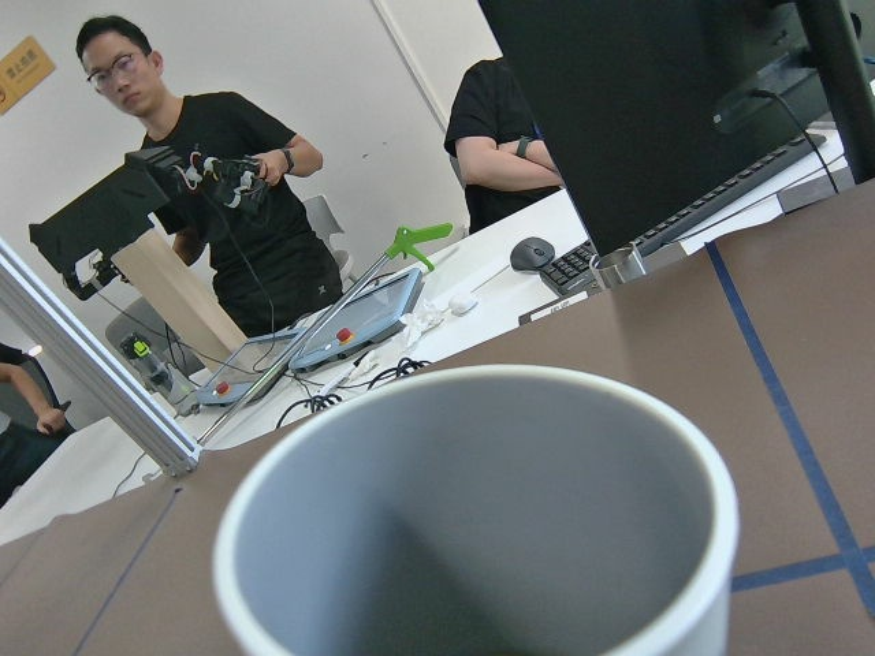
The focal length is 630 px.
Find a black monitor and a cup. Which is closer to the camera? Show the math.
Black monitor: at (636, 85), depth ≈ 65.4 cm
Cup: at (496, 509), depth ≈ 15.3 cm
Compare the depths: 15.3 < 65.4
Closer: cup
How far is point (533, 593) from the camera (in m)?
0.159
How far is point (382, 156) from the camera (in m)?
2.660
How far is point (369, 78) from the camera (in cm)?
250.7
